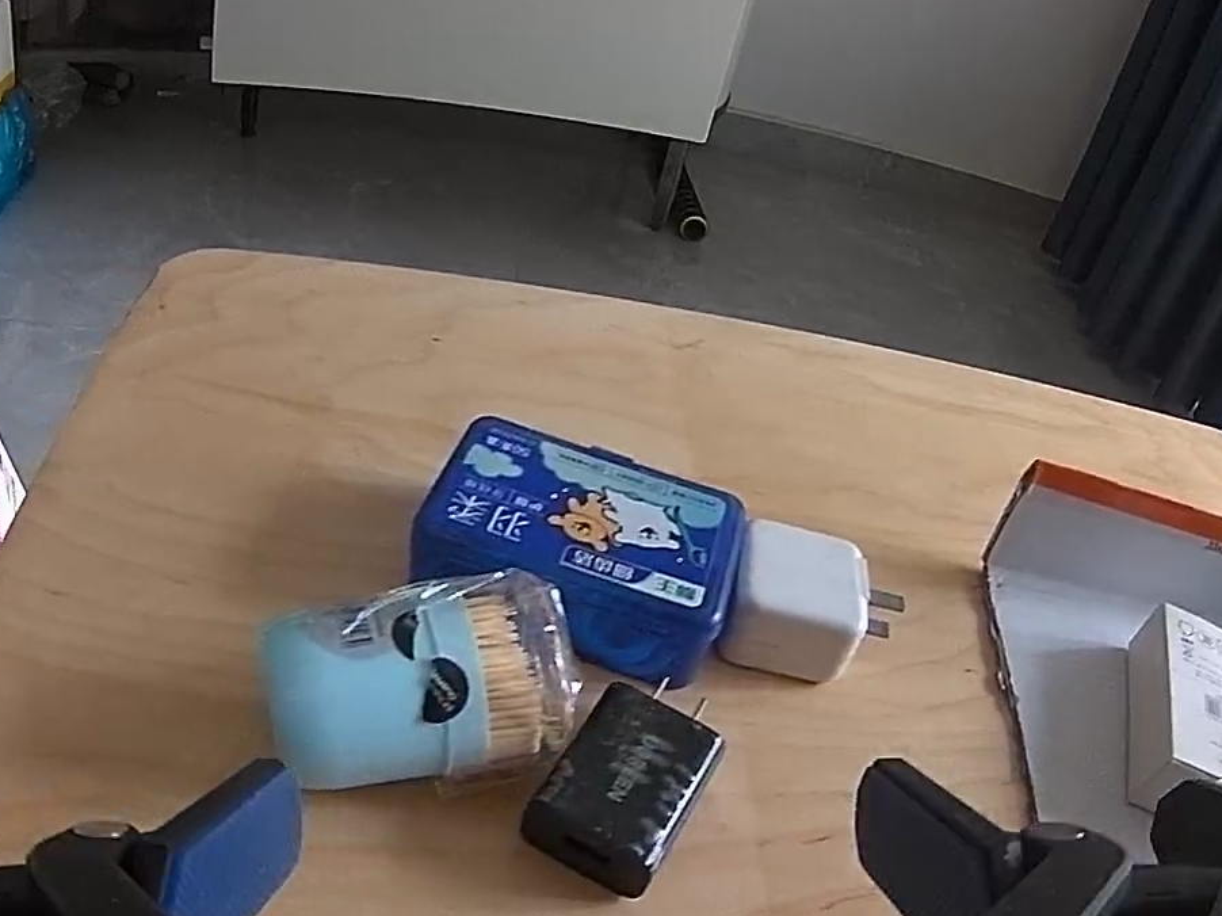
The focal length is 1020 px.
If the photo were rotated 90 degrees clockwise, would the black charger seen at (622, 787) appear above or below the toothpick jar seen at (415, 693)?

Below.

If the toothpick jar seen at (415, 693) swapped spots with whatever lies at the centre of the frame, would the centre item head left or right?

Left.

